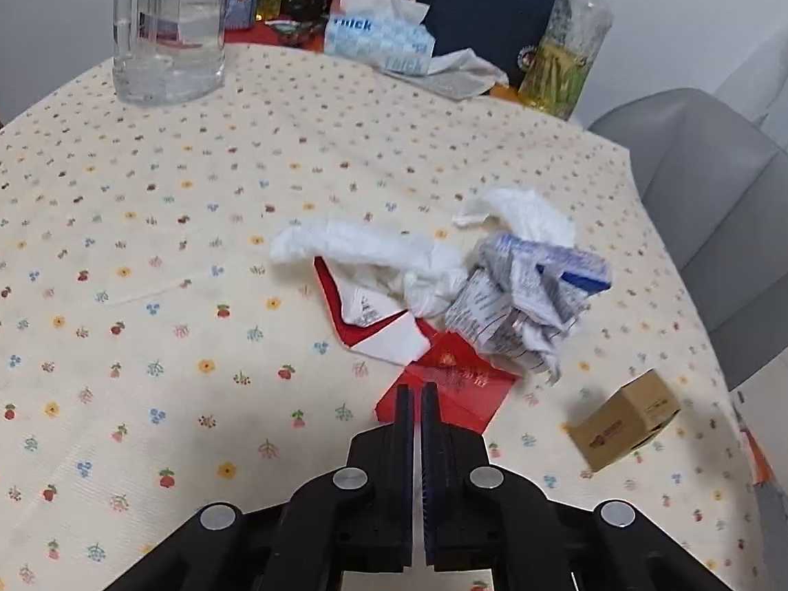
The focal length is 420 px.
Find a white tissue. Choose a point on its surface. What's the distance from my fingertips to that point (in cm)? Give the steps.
Where the fingertips would meet: pixel (411, 399), depth: about 13.1 cm
White tissue: pixel (425, 275), depth: about 20.5 cm
Forward = object depth - fingertip depth = 20.5 - 13.1 = 7.4 cm
Right of the fingertips: about 0.7 cm
Down from the fingertips: about -4.1 cm
Distance = sqrt(forward^2 + right^2 + down^2) = sqrt(7.4^2 + 0.7^2 + (-4.1)^2) = 8.5 cm
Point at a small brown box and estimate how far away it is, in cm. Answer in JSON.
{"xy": [643, 406], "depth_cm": 16.1}
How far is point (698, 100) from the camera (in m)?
0.52
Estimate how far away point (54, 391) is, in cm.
13.6
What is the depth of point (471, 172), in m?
0.35
